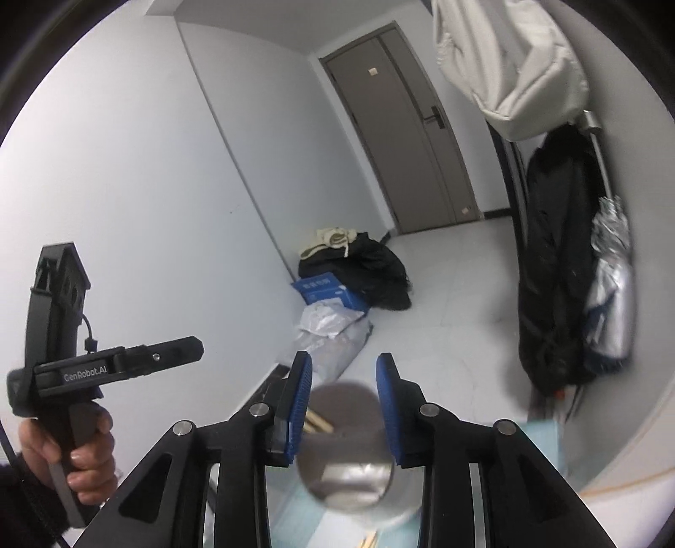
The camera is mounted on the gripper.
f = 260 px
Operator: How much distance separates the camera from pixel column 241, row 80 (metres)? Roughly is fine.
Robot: 1.16 m
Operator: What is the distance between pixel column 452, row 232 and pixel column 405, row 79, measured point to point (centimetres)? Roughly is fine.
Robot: 144 cm
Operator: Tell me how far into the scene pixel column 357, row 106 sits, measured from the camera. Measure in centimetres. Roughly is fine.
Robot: 197 cm
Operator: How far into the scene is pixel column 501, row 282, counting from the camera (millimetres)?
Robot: 1207 mm
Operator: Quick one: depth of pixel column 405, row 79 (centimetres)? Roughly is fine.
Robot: 163 cm
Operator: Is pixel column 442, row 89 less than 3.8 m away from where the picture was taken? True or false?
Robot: true
